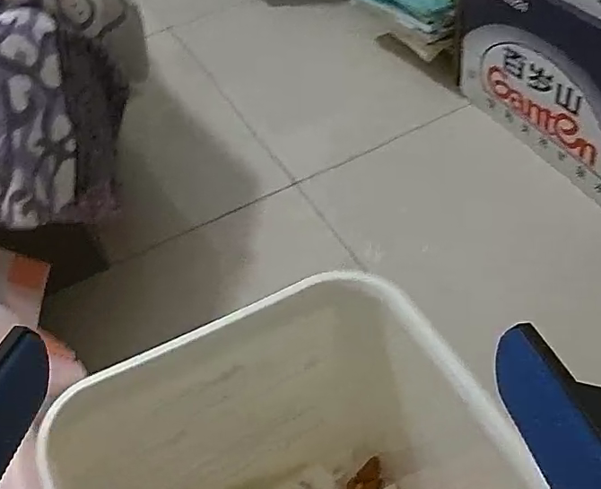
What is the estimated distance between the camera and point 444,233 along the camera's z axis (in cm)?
68.2

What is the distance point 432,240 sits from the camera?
677mm

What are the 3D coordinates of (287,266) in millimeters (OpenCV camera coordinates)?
(-16, 27, 674)

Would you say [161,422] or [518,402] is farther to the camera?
[161,422]

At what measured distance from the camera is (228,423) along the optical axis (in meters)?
0.367

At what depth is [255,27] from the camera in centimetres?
107.5

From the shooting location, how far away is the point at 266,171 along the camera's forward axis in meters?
0.788

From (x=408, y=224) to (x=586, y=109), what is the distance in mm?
275

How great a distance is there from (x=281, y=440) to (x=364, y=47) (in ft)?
2.547

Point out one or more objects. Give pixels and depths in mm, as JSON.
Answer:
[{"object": "white bin", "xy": [275, 401], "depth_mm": 366}]

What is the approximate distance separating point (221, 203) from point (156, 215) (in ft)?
0.303

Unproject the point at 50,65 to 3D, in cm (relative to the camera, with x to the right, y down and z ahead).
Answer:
(-24.5, -17.0, 48.2)

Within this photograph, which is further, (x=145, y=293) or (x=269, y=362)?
(x=145, y=293)

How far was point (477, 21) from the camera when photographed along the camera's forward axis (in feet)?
2.357

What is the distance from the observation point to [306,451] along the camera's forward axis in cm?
43.8

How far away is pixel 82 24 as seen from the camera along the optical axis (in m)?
0.535

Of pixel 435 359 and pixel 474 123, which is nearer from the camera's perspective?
pixel 435 359

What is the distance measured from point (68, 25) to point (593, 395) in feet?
1.928
